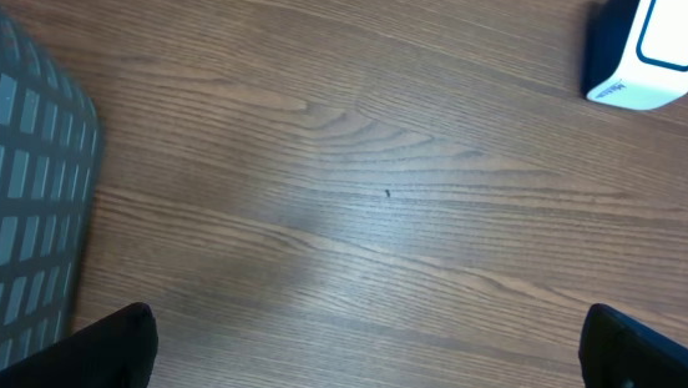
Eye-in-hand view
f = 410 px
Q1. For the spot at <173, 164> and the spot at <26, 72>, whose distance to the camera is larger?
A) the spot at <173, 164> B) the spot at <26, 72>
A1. A

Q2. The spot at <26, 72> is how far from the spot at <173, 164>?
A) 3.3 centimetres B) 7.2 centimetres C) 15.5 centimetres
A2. C

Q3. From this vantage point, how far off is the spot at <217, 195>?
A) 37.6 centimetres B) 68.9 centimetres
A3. A

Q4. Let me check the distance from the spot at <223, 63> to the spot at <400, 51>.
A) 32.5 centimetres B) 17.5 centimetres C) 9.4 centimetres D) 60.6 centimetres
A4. B

